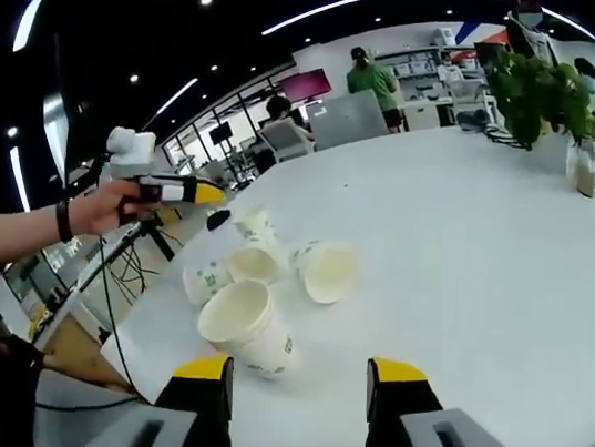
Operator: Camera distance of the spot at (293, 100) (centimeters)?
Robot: The spot at (293, 100) sits about 265.0 centimeters away.
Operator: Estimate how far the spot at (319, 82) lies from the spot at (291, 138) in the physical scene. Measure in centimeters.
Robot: The distance is about 112.4 centimeters.
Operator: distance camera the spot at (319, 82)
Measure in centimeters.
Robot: Maybe 258.8 centimeters.
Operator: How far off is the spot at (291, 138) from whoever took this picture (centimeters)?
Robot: Approximately 215.2 centimeters.
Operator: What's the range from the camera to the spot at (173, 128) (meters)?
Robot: About 5.105 meters from the camera.
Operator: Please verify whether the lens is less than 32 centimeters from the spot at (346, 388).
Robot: yes
